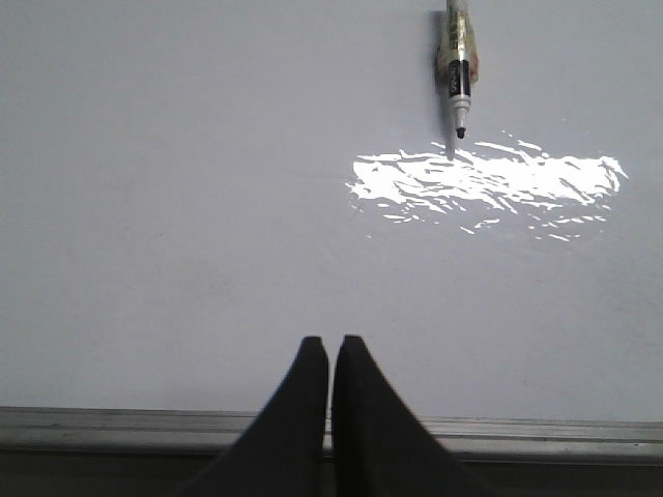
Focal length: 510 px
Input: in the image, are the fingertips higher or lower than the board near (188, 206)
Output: lower
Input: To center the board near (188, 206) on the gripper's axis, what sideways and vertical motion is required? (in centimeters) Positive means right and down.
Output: [-8.8, 3.0]
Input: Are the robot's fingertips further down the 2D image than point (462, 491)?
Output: no
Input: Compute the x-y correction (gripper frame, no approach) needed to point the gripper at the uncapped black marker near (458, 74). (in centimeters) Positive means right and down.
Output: [8.9, -4.8]
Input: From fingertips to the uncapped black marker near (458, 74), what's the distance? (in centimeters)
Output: 28.0
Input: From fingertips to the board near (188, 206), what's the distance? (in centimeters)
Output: 23.3
